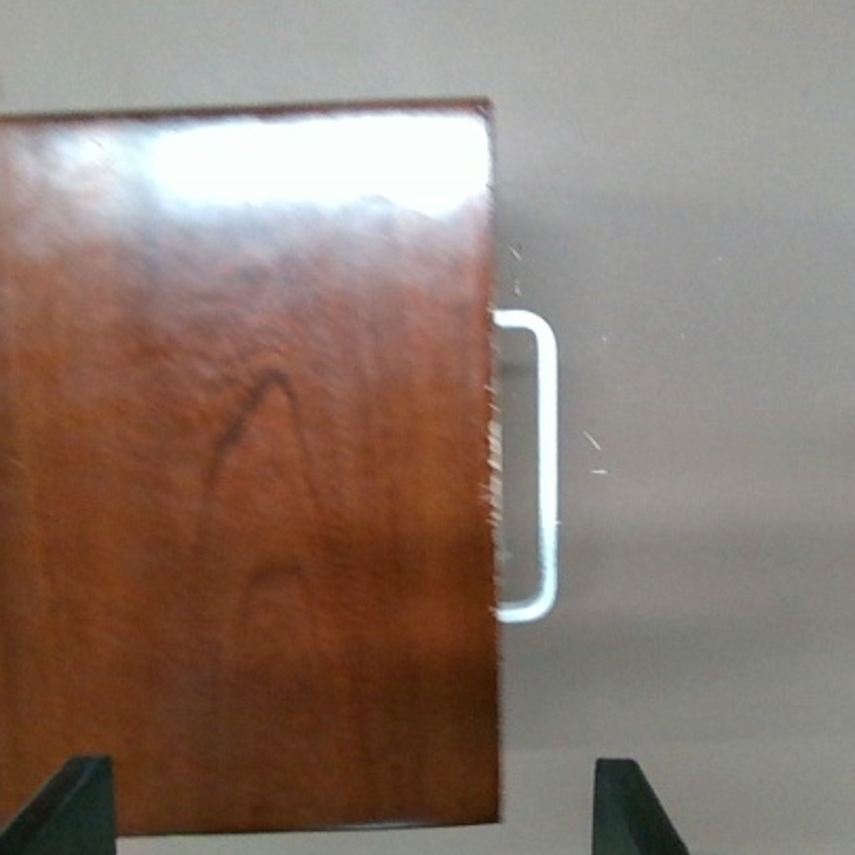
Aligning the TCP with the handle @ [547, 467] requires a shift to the right.
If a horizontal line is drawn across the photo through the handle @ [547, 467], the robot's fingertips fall below it.
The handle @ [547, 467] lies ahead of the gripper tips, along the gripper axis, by 0.43 m.
